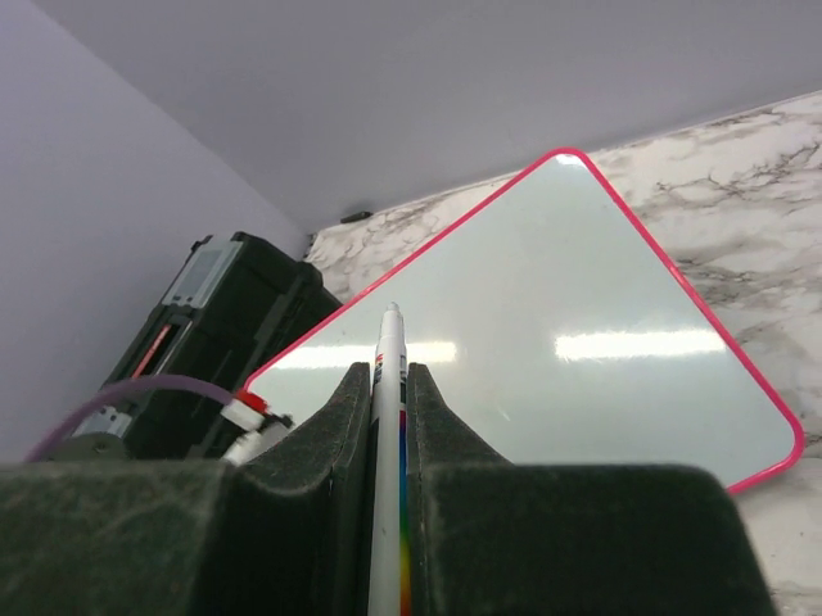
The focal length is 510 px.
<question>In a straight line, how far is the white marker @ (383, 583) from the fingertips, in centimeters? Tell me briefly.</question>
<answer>The gap between the jaw tips and the white marker @ (383, 583) is about 6.9 centimeters.</answer>
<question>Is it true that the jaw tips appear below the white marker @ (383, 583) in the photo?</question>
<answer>No.</answer>
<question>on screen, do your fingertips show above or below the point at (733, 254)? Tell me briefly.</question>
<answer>In the picture, the fingertips are below the point at (733, 254).</answer>
